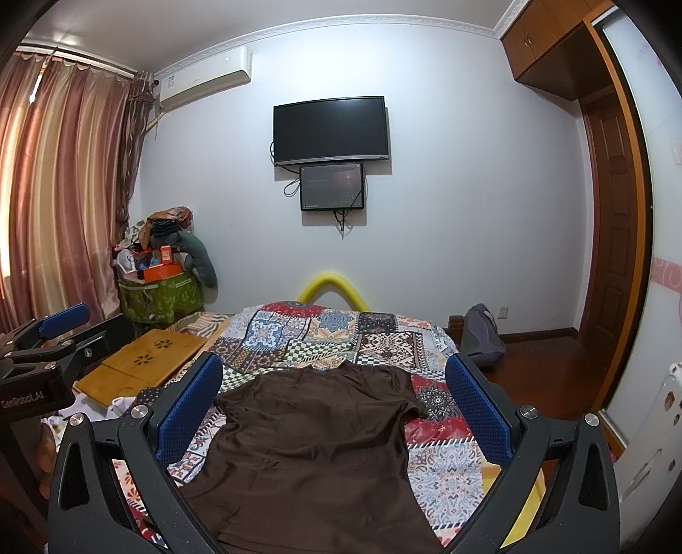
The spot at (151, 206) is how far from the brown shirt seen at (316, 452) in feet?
7.6ft.
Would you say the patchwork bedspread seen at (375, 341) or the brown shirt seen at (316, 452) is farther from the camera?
The patchwork bedspread.
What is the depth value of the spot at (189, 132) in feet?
5.3ft.
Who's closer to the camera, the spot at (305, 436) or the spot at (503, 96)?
The spot at (305, 436).
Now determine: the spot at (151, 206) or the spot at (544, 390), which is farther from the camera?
The spot at (151, 206).
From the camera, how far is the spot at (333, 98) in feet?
4.6ft.
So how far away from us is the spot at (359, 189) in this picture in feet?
5.0ft.
